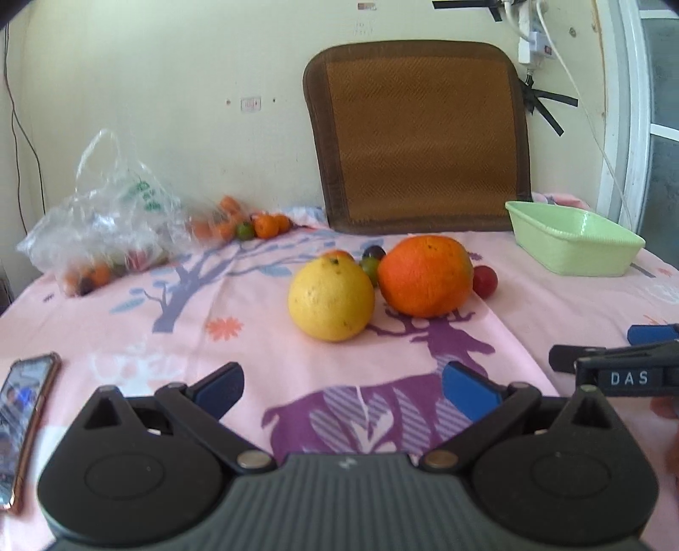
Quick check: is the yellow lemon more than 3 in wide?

nope

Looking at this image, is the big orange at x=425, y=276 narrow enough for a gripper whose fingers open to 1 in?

nope

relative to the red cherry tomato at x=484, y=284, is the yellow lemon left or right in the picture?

left

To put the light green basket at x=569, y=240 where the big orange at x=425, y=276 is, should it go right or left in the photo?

left

